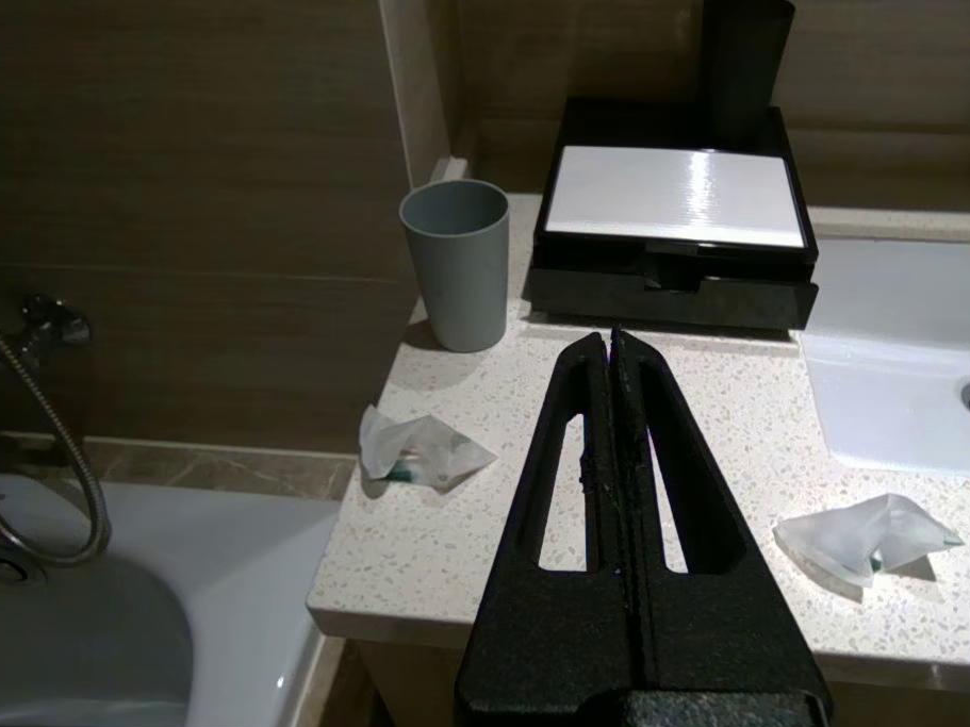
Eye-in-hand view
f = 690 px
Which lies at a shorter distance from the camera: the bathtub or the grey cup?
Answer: The grey cup.
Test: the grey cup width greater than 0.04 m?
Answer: Yes.
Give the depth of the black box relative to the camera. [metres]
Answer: 0.554 m.
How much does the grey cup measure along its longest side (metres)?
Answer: 0.127 m.
